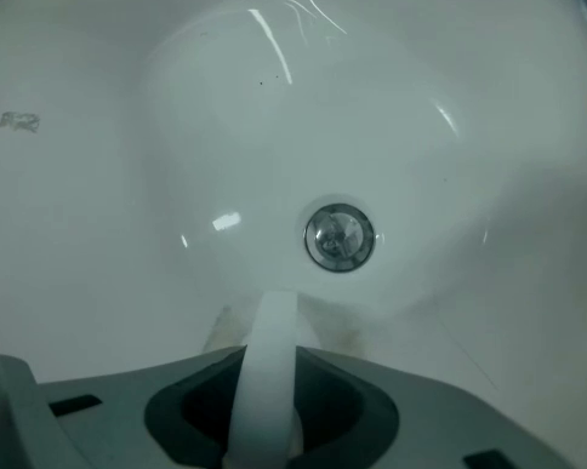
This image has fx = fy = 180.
Please tell me the depth of the drain at (340, 238) as seen from the camera. In inches, please. No need to be exact. Return JSON.
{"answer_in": 7}
Work out how far the point at (119, 327) is from the camera's viewpoint. In inches, please. No need to be exact. Return JSON.
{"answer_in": 7}
The drain at (340, 238) from the point at (248, 307), distance? In inches, please. No need to be exact. Return JSON.
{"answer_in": 5}
